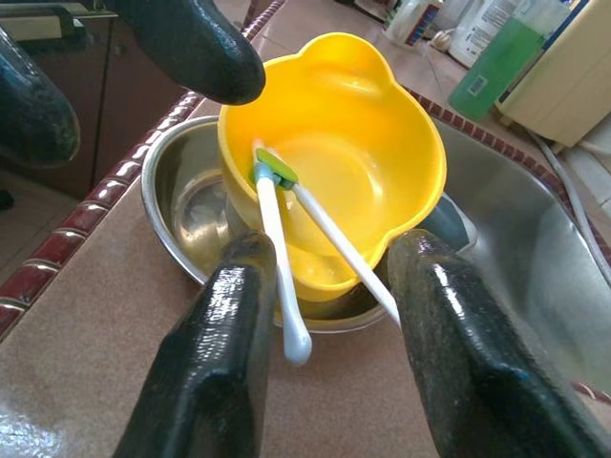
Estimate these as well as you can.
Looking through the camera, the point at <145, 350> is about 146mm away.
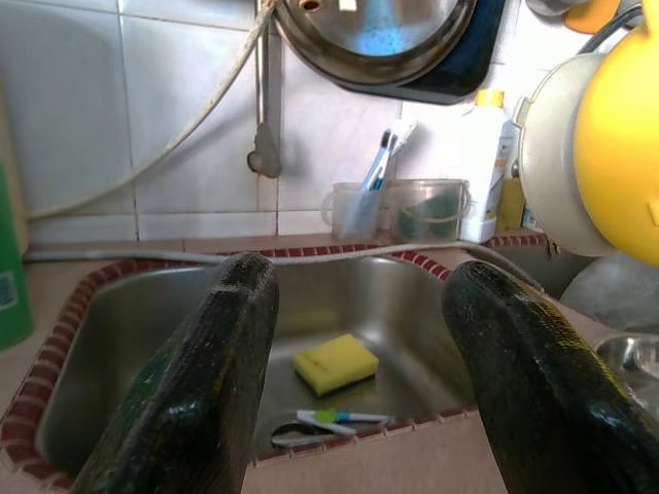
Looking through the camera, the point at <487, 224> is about 629mm away.
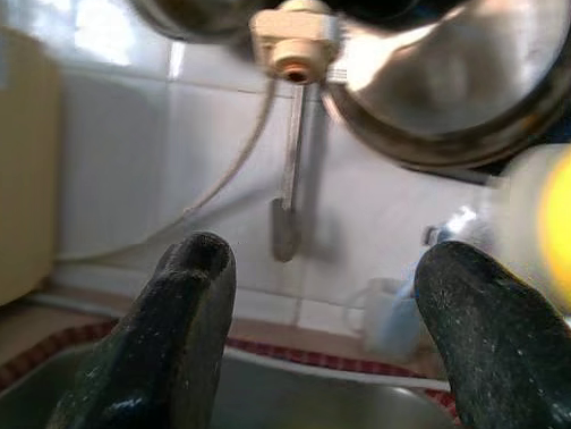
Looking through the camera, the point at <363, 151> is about 526mm away.
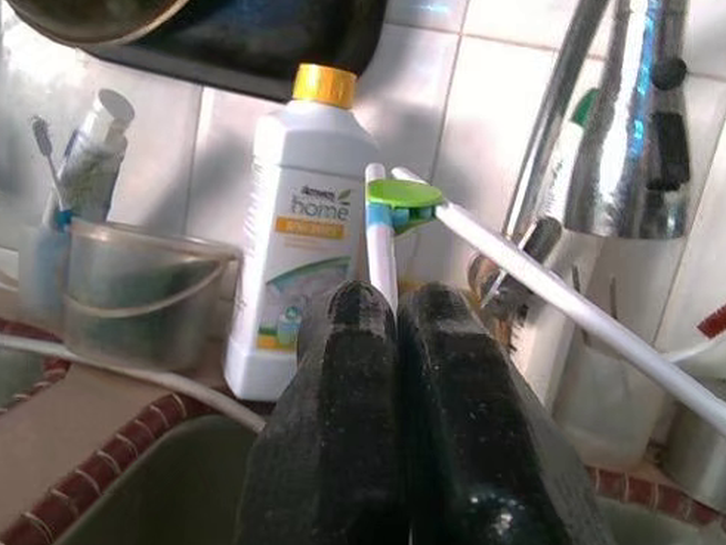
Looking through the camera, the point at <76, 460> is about 296mm away.
